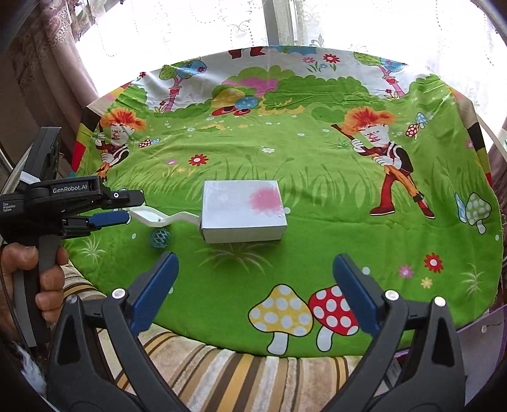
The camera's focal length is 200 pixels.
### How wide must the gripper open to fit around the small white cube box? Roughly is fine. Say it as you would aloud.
Eighty-six millimetres

